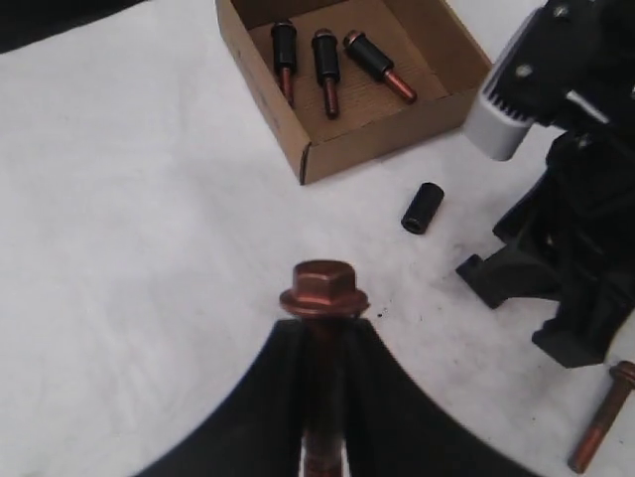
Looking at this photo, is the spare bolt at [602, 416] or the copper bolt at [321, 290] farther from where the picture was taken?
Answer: spare bolt
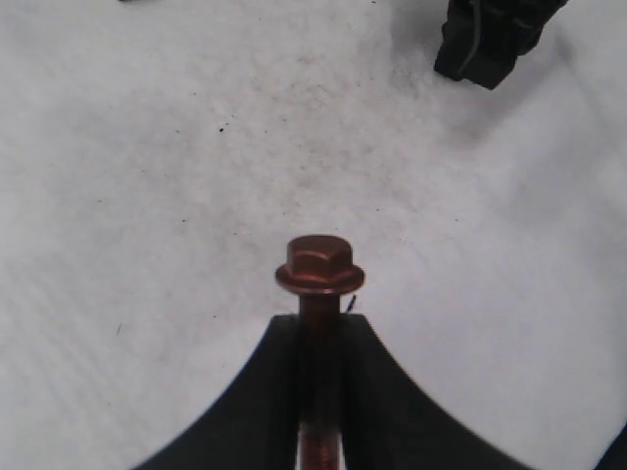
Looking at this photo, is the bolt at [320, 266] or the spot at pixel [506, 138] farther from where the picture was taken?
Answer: spot at pixel [506, 138]
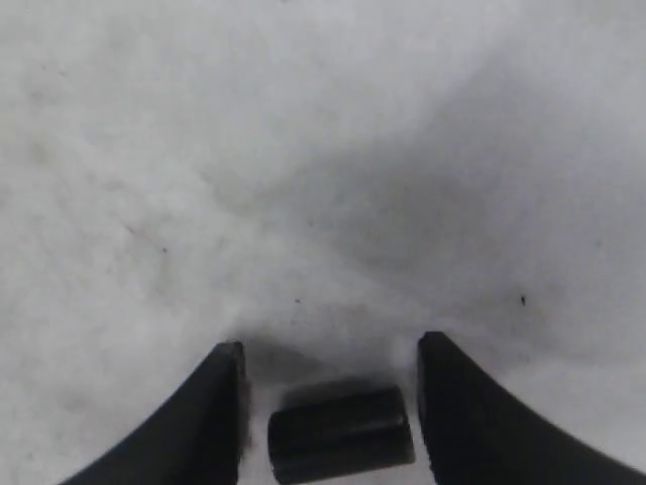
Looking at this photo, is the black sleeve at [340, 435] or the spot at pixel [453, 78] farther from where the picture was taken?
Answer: black sleeve at [340, 435]
